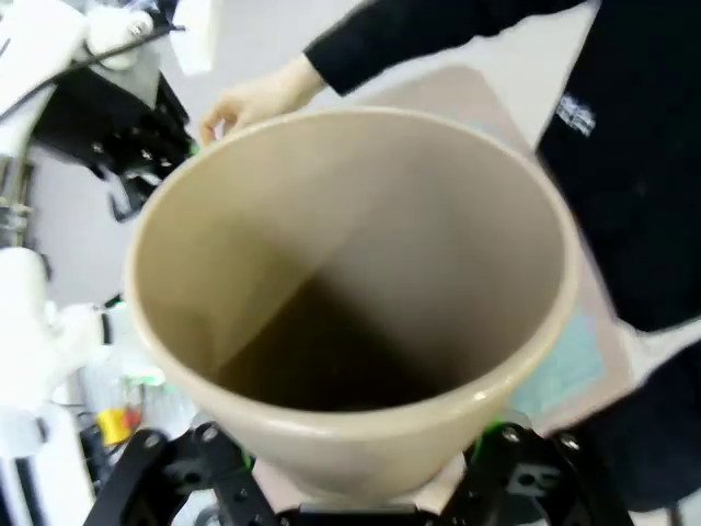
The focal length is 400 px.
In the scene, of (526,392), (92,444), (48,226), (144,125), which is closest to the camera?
(144,125)

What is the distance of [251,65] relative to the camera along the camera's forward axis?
183.4cm

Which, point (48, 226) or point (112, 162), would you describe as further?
point (48, 226)

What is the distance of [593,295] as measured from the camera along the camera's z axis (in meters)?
0.43

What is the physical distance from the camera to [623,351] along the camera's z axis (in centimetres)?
40.9

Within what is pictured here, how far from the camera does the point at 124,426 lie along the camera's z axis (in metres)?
0.71

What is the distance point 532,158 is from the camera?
0.49m

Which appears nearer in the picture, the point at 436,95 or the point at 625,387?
the point at 625,387

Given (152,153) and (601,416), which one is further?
(601,416)

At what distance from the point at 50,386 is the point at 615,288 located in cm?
81.1

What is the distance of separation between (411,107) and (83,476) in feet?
3.54

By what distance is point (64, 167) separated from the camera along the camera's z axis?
2269mm

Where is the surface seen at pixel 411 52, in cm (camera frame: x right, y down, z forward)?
(6.2, -24.7, 39.5)

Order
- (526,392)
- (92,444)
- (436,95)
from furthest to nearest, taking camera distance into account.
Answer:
(92,444) → (436,95) → (526,392)

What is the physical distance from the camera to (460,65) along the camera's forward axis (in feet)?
1.83

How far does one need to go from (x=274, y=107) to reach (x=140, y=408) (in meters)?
0.66

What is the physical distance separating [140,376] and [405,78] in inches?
28.42

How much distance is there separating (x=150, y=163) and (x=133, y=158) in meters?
0.02

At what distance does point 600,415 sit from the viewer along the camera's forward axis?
15.64 inches

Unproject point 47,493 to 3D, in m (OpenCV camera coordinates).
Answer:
(-0.881, 0.630, 0.754)

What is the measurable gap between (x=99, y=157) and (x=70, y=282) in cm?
238.0

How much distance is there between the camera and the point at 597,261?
453 mm

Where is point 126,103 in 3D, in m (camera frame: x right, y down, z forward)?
(-0.125, -0.092, 0.178)
